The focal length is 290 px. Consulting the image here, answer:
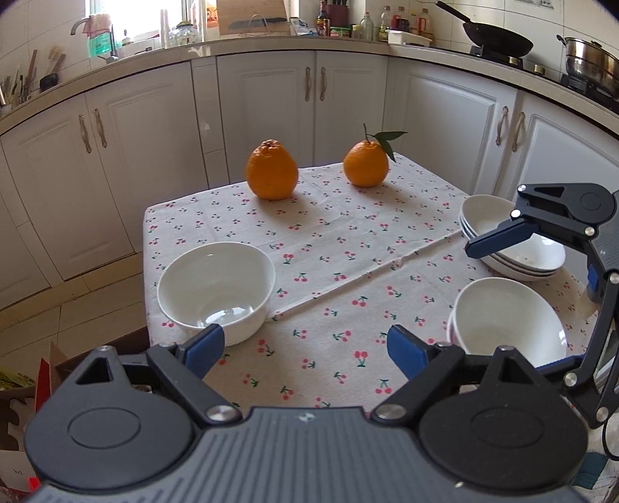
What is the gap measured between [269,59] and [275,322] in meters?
0.973

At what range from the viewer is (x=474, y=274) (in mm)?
332

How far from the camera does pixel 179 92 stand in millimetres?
779

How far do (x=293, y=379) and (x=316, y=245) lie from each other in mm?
183

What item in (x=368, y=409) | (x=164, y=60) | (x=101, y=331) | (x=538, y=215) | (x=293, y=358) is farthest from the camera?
(x=101, y=331)

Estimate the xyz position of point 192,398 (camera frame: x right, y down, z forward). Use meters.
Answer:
(-0.029, 0.036, 0.065)

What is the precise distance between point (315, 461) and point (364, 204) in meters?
0.437

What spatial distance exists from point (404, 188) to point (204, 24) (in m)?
1.256

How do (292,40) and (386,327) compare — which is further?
(292,40)

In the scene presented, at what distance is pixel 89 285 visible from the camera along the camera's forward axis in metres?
0.998

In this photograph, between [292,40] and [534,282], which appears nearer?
[534,282]

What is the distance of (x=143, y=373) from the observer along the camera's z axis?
84 millimetres

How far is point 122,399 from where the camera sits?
55 mm

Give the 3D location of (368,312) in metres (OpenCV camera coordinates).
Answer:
(0.064, 0.054, 0.289)

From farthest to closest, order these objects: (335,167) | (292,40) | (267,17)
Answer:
(267,17)
(292,40)
(335,167)

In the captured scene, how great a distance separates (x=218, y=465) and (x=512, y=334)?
0.283 m

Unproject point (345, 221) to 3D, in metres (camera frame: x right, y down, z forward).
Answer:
(0.057, -0.055, 0.411)

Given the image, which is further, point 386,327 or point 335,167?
point 335,167

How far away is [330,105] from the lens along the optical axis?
42.59 inches

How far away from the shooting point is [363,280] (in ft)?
1.055

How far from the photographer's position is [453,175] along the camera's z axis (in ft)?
3.314

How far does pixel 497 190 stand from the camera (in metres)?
0.855

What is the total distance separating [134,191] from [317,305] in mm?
937
